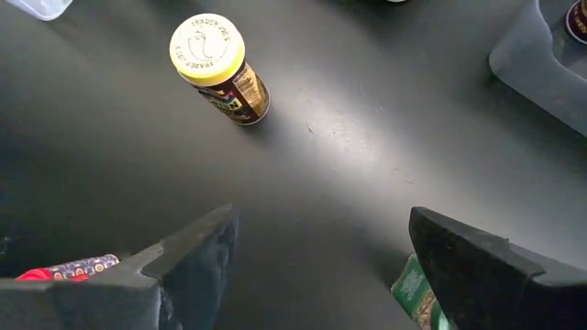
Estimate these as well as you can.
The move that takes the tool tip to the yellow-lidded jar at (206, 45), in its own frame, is 7.2 cm left, 6.2 cm up and 12.4 cm forward.
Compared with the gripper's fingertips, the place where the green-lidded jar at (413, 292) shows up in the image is lower.
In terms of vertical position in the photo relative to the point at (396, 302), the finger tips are further up.
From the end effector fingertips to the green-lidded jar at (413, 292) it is 14.9 cm.
